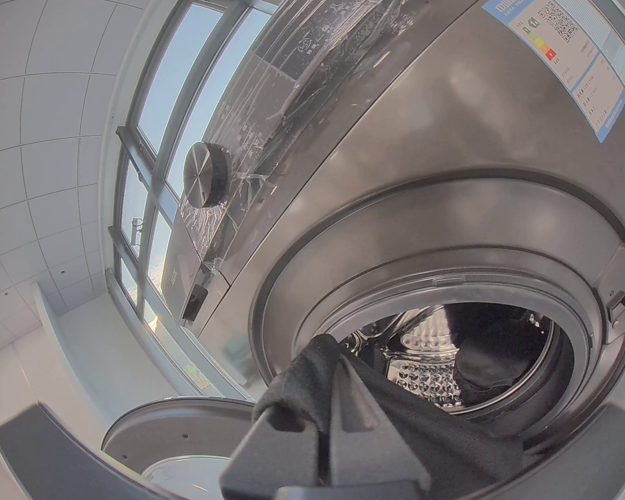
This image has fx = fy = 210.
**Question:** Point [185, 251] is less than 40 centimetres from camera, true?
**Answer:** yes

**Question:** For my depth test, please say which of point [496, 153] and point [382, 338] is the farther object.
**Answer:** point [382, 338]

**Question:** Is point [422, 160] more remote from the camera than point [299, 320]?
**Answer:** no

